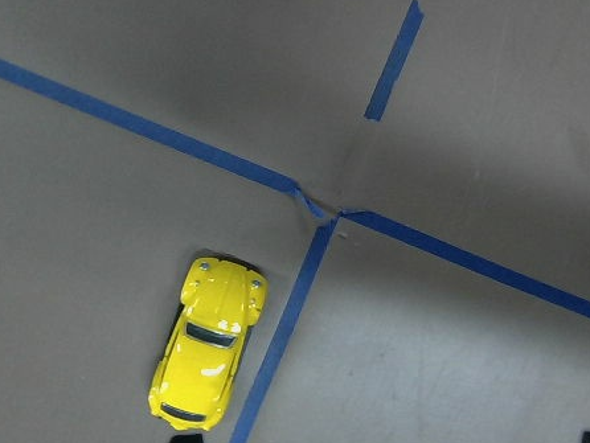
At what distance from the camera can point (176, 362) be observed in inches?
14.03

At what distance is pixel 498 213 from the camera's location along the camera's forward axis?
378 mm

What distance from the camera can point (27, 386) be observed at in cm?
39.3

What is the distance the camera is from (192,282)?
1.191 ft

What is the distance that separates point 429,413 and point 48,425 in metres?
0.242

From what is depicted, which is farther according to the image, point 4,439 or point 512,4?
point 4,439

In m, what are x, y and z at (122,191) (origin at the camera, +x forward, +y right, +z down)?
(0.373, -0.102, -0.018)

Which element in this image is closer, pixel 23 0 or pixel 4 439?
pixel 23 0

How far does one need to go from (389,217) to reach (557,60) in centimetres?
14.1

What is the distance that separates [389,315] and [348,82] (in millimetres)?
148

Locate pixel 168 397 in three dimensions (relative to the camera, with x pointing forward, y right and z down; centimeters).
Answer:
(35.8, -7.2, 10.1)

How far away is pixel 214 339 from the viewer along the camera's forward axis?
13.97 inches

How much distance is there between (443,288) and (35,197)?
0.254 meters

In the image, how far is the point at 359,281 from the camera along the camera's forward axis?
385mm

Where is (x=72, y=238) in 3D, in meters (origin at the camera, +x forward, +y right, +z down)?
(0.378, -0.132, 0.010)

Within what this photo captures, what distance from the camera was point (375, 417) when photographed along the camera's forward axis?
40.0 centimetres

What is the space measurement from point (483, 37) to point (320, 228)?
0.499 feet

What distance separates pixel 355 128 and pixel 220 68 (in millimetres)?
87

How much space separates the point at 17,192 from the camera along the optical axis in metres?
0.372

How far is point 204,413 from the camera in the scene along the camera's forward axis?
361 mm

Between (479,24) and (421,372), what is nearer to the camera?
(479,24)
